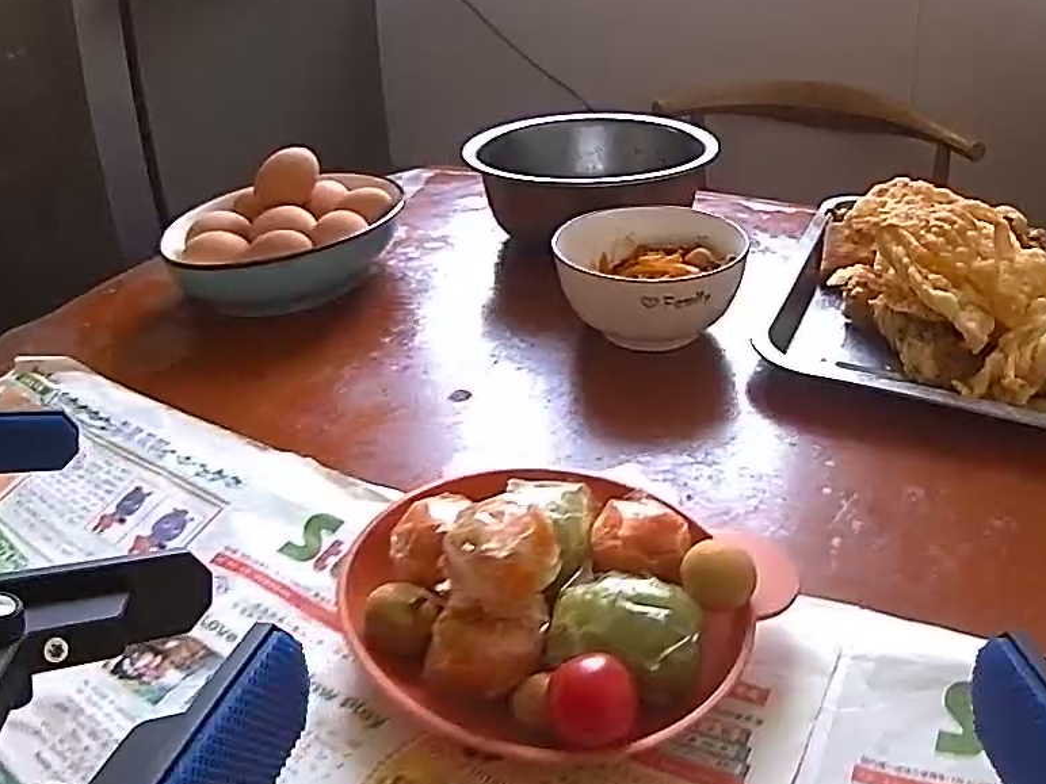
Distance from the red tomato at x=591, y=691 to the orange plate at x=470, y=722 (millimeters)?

51 millimeters

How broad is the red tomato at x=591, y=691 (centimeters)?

2.7 centimeters

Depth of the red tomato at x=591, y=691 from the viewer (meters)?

0.239 meters

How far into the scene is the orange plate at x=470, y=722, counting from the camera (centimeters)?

26.0 centimeters

